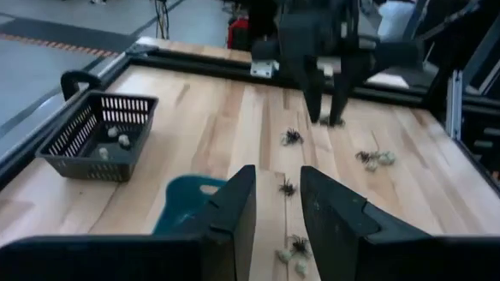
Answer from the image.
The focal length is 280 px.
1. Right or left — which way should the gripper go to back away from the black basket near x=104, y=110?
right
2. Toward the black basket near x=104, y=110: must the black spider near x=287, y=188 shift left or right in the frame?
left
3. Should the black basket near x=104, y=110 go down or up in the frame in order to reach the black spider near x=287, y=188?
down
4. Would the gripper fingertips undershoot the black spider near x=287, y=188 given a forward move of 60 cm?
no
